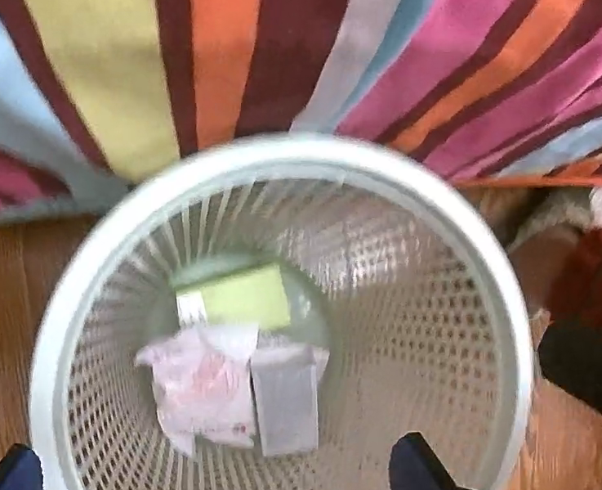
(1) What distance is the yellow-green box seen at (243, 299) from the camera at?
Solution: About 15.0 in from the camera.
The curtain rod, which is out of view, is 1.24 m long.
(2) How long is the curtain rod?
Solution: The curtain rod is 1.24 m long.
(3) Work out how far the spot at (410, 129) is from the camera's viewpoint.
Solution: It's roughly 9.3 in from the lens.
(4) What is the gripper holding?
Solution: Nothing visible
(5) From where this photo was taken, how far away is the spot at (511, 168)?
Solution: Somewhere near 12.1 in.
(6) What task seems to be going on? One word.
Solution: Tidying
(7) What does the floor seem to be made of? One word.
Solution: Wood
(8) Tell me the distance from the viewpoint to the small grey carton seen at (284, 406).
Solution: The camera is 14.6 in from the small grey carton seen at (284, 406).
